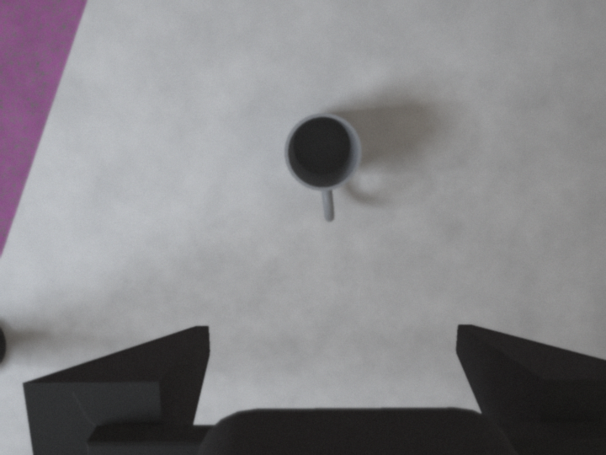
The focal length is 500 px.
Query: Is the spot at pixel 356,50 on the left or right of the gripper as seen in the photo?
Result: right
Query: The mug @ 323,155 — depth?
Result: approx. 52.5 cm
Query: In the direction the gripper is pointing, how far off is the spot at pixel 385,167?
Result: approx. 39.1 cm
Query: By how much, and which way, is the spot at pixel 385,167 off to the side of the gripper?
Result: right: 8.2 cm
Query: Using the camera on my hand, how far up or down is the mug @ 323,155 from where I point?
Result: up: 1.9 cm
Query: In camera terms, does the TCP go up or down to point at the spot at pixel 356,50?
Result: up
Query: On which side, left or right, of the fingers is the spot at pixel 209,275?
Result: left
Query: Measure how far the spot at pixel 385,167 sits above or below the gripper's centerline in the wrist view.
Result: up: 0.6 cm
